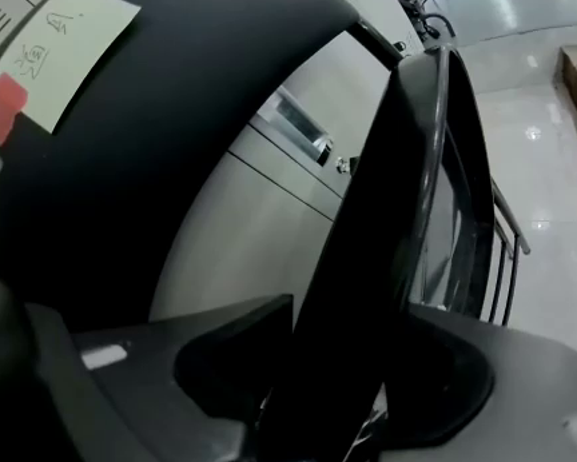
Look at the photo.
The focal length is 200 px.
In three-dimensional space, how far apart are the spot at (505,115) and the spot at (289,186) in inches? Format: JSON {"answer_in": 42.3}
Measured from the camera, is the spot at (469,28) farther than the spot at (305,114)? Format: JSON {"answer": true}
How far away from the viewer does the spot at (298,136) sit in inches? Format: JSON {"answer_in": 7.1}
Please verify whether the lens is less than 10 inches from the spot at (211,184). Format: JSON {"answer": true}
Is the spot at (287,144) in front of the spot at (505,115), as seen from the camera? Format: JSON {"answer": true}
Need depth of the spot at (289,186) from the camera. [inches] Format: JSON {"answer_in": 7.2}
Estimate how far the spot at (305,114) lies from the spot at (287,144) in the physical scene. [inches] Format: JSON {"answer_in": 1.6}
